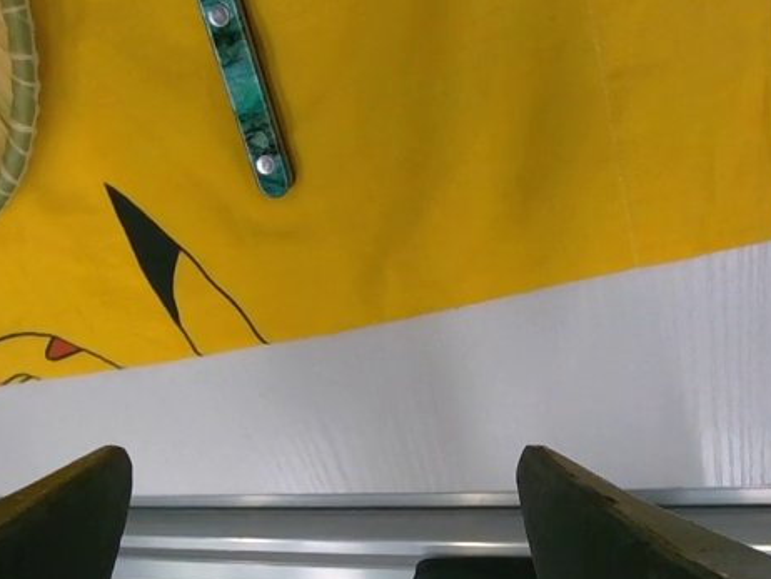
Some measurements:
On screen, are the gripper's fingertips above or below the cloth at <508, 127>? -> Below
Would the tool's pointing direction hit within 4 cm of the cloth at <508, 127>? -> Nope
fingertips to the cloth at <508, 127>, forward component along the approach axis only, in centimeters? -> 9.9
